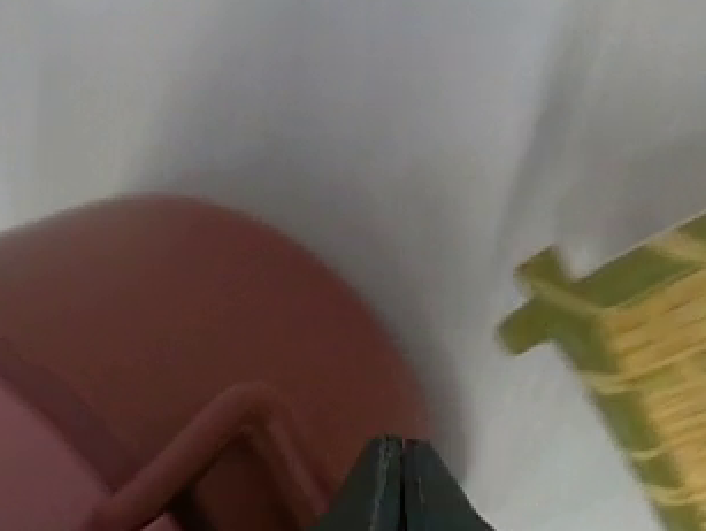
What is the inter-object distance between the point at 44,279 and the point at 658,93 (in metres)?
0.124

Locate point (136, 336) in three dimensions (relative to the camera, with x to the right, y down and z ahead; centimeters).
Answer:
(-4.0, 1.4, 17.1)

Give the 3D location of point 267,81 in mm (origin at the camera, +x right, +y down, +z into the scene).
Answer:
(-20, -44, 223)

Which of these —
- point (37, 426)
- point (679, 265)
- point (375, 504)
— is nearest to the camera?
point (375, 504)

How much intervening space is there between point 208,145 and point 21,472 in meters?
0.119

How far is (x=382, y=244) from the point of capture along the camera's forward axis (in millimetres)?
220

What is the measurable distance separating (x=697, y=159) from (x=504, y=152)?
4.1 cm

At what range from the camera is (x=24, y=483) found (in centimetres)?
13.6

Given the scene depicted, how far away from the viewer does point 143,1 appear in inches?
9.23

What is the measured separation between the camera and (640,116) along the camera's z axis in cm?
17.9

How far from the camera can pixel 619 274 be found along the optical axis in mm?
172

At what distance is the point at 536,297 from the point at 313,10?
0.086 meters

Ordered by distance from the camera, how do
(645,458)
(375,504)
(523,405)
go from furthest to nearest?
(523,405)
(645,458)
(375,504)

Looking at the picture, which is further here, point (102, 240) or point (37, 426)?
point (102, 240)

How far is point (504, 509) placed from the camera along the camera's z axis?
226mm

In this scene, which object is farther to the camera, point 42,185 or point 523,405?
point 42,185

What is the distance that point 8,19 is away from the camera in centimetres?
26.1

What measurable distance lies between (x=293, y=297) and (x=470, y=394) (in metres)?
0.050

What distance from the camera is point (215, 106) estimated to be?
0.765 ft

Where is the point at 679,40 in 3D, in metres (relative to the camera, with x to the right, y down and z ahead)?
(0.062, -0.043, 0.171)

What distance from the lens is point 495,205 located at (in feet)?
0.661

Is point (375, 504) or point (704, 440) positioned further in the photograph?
point (704, 440)

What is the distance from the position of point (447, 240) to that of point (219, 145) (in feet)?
0.218
